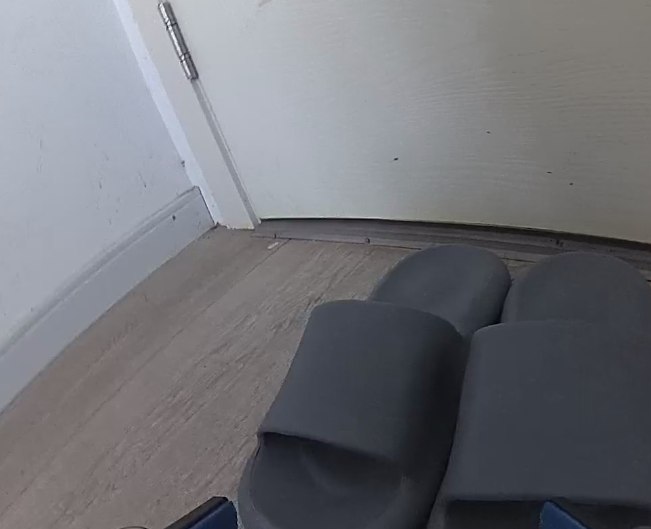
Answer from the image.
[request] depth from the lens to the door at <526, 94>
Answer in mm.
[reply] The depth is 355 mm.
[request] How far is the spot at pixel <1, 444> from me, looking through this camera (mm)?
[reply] Looks like 401 mm.
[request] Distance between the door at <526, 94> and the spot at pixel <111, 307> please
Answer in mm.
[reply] 467 mm
